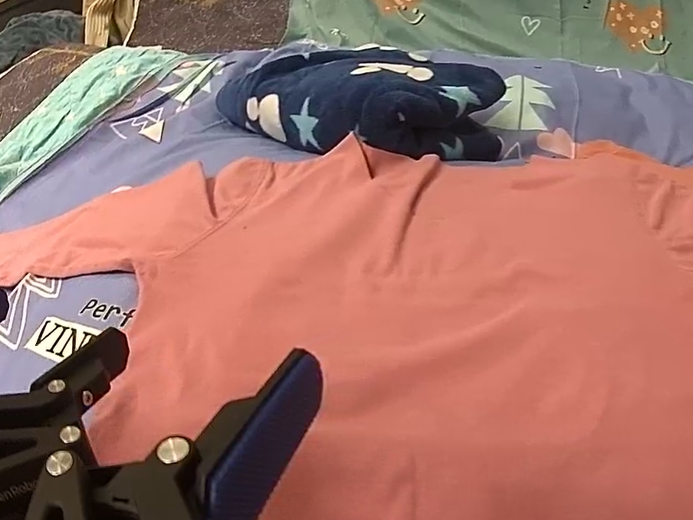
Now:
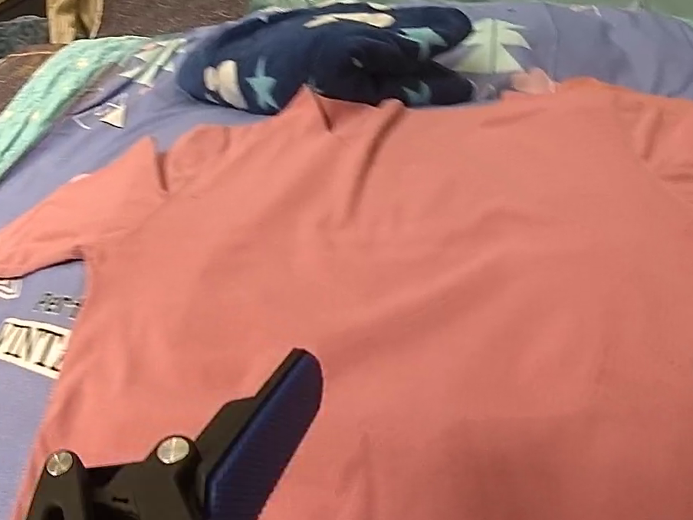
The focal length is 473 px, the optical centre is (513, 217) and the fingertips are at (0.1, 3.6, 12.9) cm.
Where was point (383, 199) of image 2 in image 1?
[423, 249]
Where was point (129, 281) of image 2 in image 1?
[181, 299]
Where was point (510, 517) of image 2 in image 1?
out of view
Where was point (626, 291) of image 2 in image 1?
[632, 348]
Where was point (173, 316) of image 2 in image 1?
[226, 338]
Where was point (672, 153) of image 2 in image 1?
[680, 225]
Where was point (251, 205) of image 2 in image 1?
[299, 242]
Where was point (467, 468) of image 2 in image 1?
[488, 498]
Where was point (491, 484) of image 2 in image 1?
[509, 513]
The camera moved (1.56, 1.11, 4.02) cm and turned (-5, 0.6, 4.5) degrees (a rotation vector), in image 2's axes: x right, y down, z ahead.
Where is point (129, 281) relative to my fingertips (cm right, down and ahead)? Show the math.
Match in image 1: (181, 299)
Lens distortion: too large to triangulate
Depth ≈ 22.1 cm
Right of the camera ≈ -24.0 cm
Down from the camera ≈ 4.0 cm
From the fingertips = (right, down, depth) − fingertips = (-24.0, 4.0, 22.1) − (0.1, 3.6, 12.9) = (-24.1, 0.4, 9.2) cm
Is that point where the fingertips would close? no
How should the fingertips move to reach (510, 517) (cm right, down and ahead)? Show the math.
Match in image 1: out of view, so can't triangulate
Depth ≈ 15.2 cm
Right of the camera ≈ -0.1 cm
Down from the camera ≈ 11.3 cm
From the fingertips = (right, down, depth) − fingertips = (-0.1, 11.3, 15.2) − (0.1, 3.6, 12.9) = (-0.2, 7.7, 2.3) cm
Is that point where the fingertips would close? no
